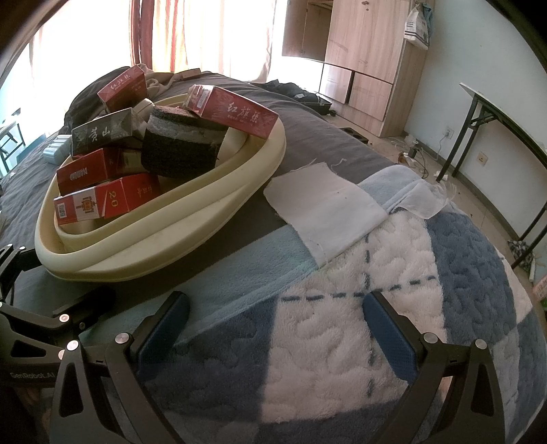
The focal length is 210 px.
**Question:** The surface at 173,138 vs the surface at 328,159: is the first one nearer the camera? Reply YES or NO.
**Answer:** YES.

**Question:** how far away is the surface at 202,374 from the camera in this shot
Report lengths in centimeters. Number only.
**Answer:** 7.8

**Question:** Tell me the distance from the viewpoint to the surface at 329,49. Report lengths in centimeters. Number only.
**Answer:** 127.8

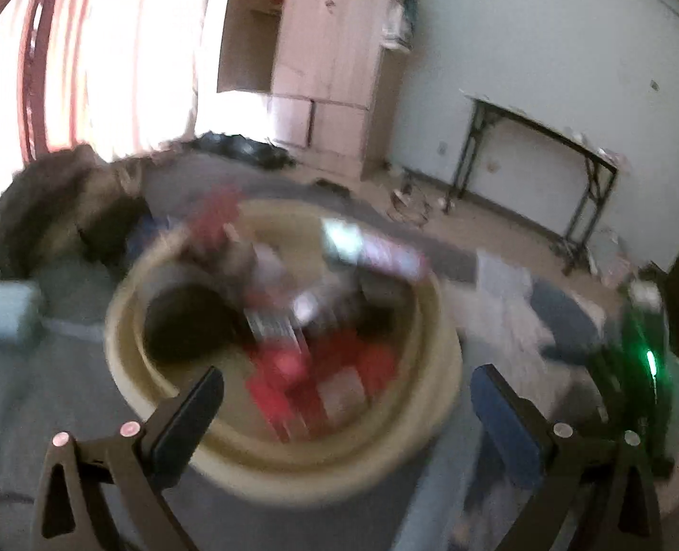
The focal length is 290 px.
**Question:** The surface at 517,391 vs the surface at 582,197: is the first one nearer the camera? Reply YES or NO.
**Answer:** YES.

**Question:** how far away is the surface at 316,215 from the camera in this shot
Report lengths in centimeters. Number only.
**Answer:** 31.8

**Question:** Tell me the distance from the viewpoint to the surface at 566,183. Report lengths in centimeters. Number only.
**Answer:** 142.9

